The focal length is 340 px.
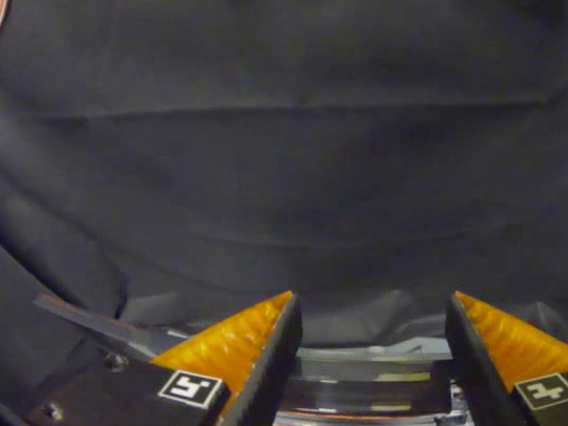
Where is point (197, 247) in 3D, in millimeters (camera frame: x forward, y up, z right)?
(533, -65, -141)

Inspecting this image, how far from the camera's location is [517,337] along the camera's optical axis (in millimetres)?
94

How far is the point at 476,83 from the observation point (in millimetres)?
289

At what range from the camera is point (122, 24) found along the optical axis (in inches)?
11.35

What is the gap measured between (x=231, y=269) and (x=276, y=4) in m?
0.43

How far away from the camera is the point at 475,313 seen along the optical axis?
122 mm

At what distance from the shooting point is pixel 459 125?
333 mm

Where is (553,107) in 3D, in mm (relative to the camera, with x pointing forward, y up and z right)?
(291, 141, 318)

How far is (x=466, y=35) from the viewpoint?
24.5cm

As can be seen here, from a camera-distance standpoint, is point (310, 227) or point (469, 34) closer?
point (469, 34)

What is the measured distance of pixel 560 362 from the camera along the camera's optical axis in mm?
69

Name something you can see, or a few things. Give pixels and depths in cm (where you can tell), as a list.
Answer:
- black cloth wall (350, 166): 39.7 cm
- dark panel (362, 391)

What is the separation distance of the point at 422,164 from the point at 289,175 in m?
0.17

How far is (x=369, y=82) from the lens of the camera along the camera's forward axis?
0.31 metres

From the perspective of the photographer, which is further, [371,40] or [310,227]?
[310,227]

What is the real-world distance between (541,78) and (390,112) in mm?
187

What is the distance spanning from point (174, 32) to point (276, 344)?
0.34 metres

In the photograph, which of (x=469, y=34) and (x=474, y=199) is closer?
(x=469, y=34)
